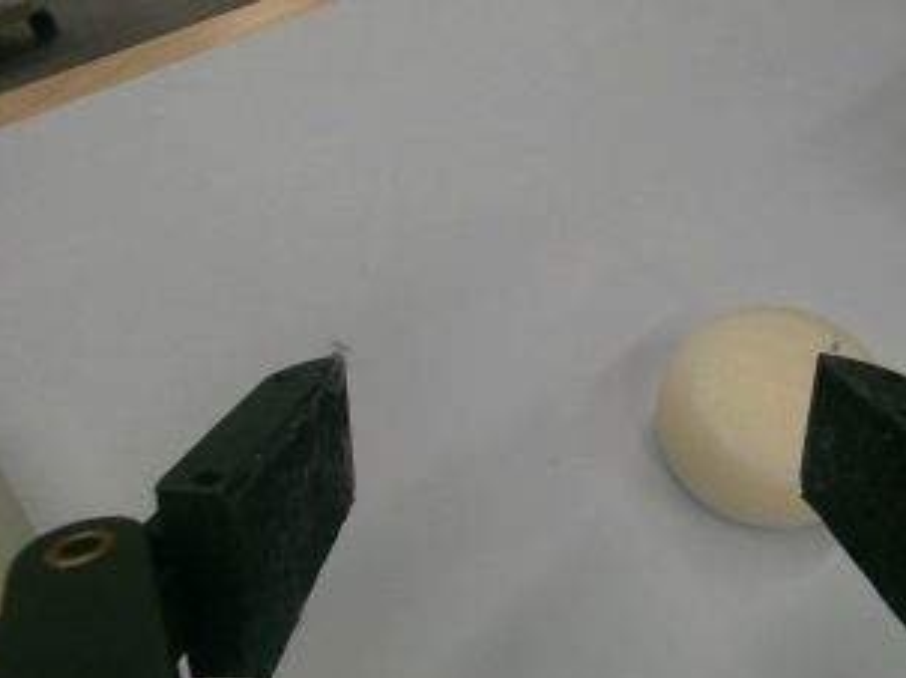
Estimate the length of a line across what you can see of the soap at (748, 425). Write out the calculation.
Actual span ≈ 6.8 cm
Edges: (720, 512), (788, 308)
Span in pixels = sqrt((788 - 720)^2 + (512 - 308)^2) = 215 px
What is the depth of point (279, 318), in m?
0.247
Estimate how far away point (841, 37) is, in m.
0.364
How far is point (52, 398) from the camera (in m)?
0.226
